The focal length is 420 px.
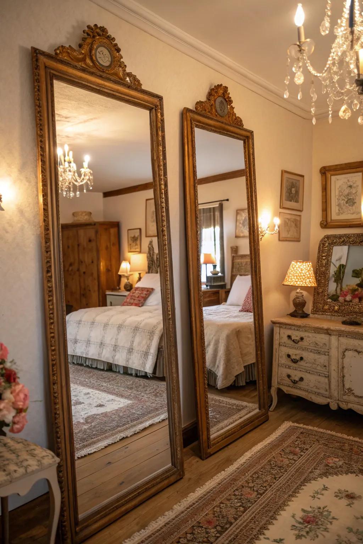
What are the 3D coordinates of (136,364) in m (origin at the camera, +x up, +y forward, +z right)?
(-0.56, 2.56, -0.27)

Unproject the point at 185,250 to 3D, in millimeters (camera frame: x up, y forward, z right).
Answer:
(147, 2898, 28)

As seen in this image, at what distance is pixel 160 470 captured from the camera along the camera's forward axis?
2.51 m

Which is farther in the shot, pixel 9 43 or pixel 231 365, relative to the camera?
pixel 231 365

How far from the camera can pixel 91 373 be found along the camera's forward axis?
2279mm

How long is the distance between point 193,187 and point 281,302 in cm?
172

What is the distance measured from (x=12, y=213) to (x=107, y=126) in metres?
0.77

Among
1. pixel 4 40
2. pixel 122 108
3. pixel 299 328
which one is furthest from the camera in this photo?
pixel 299 328

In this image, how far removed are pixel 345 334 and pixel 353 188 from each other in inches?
60.7

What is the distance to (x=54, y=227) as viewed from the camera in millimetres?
2016

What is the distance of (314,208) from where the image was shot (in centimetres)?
436

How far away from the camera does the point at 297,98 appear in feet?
13.1

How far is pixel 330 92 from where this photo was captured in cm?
219

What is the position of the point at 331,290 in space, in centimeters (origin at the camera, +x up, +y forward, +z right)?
(-18, 402, 143)

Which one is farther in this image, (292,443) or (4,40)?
(292,443)

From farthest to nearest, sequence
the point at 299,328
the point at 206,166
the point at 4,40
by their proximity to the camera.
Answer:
1. the point at 299,328
2. the point at 206,166
3. the point at 4,40

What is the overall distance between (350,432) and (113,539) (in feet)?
6.55

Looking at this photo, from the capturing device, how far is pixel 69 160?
2168mm

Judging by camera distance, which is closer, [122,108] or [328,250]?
[122,108]

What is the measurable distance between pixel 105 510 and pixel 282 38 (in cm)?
308

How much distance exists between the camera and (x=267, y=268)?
3.80 meters

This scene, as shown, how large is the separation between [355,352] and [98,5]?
2.90 m

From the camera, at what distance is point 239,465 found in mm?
2727
